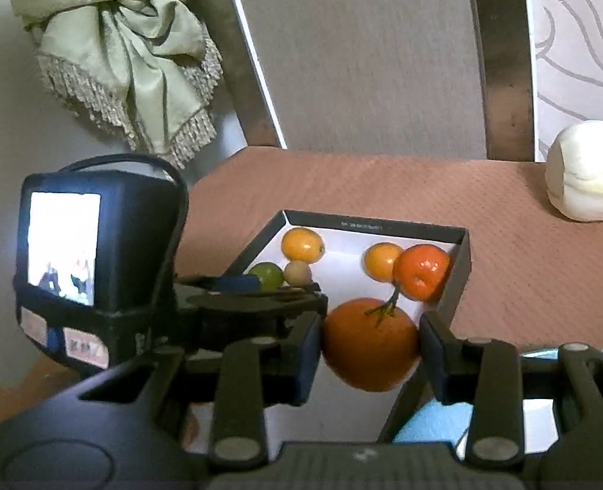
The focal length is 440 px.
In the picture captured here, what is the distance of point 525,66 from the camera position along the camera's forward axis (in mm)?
378

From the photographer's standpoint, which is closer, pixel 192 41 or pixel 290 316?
pixel 290 316

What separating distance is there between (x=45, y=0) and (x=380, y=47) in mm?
399

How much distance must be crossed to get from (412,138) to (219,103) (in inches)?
11.00

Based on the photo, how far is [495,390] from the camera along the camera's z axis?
7.2 centimetres

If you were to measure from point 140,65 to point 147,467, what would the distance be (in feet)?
1.741

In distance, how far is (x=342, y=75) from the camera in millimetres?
497

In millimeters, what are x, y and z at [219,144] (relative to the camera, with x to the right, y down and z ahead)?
(-138, -163, 713)

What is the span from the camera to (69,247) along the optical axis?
0.160 metres

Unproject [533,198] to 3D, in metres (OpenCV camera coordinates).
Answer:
(0.212, -0.041, 0.366)

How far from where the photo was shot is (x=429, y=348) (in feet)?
0.369

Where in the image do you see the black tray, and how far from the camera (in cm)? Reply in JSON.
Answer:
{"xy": [455, 287], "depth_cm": 28.9}

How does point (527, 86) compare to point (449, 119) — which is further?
point (449, 119)

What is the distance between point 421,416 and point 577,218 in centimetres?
22.3

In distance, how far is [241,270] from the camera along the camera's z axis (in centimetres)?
36.3

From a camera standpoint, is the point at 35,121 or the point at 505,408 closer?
the point at 505,408

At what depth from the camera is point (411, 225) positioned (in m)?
0.328

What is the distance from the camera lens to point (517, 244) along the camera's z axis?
33.2 centimetres

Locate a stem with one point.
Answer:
(387, 308)
